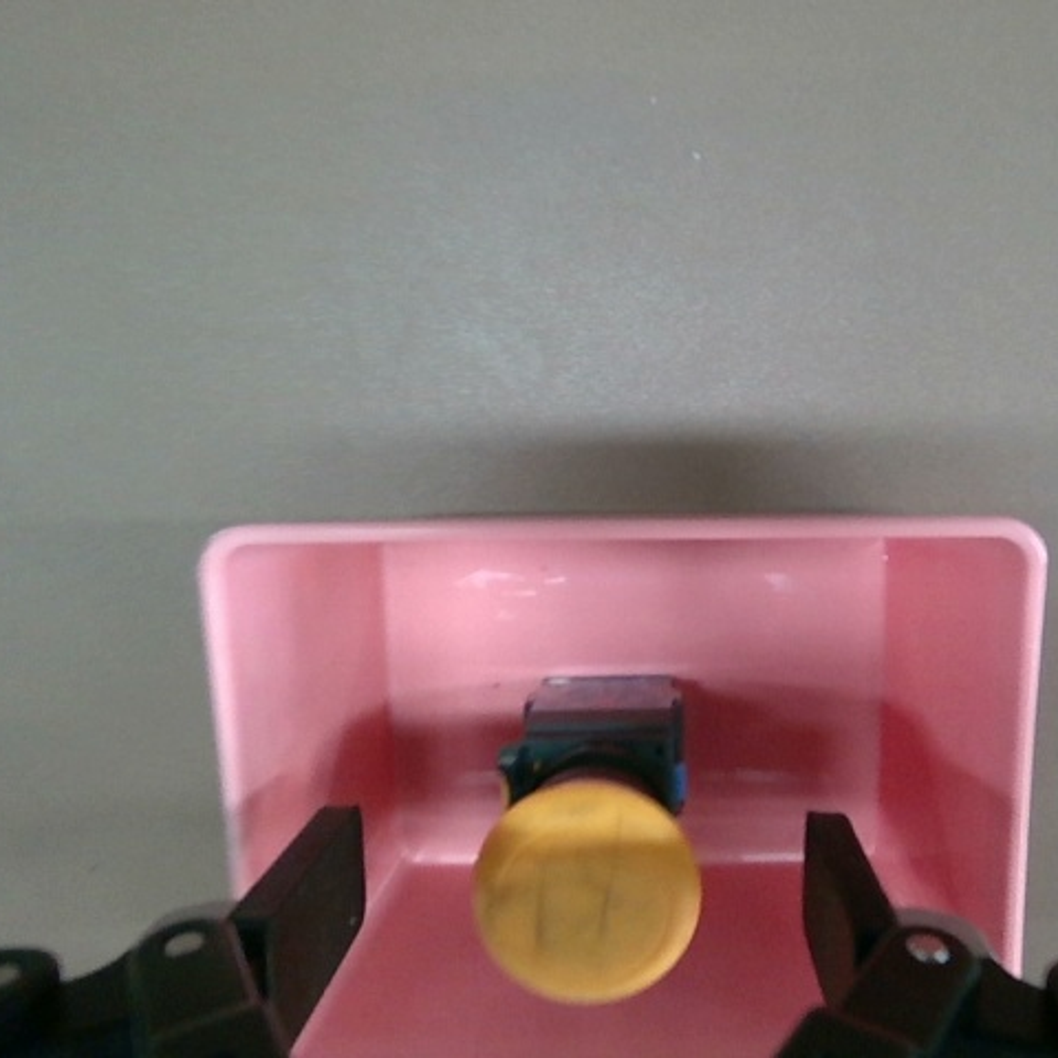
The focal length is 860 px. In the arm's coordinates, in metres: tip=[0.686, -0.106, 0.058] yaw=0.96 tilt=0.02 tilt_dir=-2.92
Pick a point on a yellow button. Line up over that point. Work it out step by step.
Yellow button: pixel (591, 893)
Going straight down, the gripper lands at: (590, 842)
Error right in the picture ≈ 0.001 m
Error up in the picture ≈ 0.002 m
Picture right, in the arm's axes = (cos(yaw), sin(yaw)) = (cos(0.96), sin(0.96)) = (0.574, 0.819)
Picture up, in the arm's axes = (-sin(yaw), cos(yaw)) = (-0.819, 0.574)
Move = error right × picture right + error up × picture up = 0.001 × (0.574, 0.819) + 0.002 × (-0.819, 0.574) = (-0.001, 0.002) m
Target = tip + move = (0.686, -0.106) + (-0.001, 0.002) = (0.685, -0.104) m
Distance to move = √((-0.001)² + 0.002²) = 0.002 m
Lined up before the move (within 0.02 m)? 0.002 < 0.02, so yes
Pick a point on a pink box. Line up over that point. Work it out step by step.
Pink box: pixel (292, 664)
Going straight down, the gripper lands at: (590, 842)
Error right in the picture ≈ -0.059 m
Error up in the picture ≈ 0.033 m
Picture right, in the arm's axes = (cos(yaw), sin(yaw)) = (cos(0.96), sin(0.96)) = (0.574, 0.819)
Picture up, in the arm's axes = (-sin(yaw), cos(yaw)) = (-0.819, 0.574)
Move = error right × picture right + error up × picture up = -0.059 × (0.574, 0.819) + 0.033 × (-0.819, 0.574) = (-0.061, -0.029) m
Target = tip + move = (0.686, -0.106) + (-0.061, -0.029) = (0.625, -0.135) m
Distance to move = √((-0.061)² + (-0.029)²) = 0.068 m
Lined up before the move (within 0.02 m)? 0.068 ≥ 0.02, so no
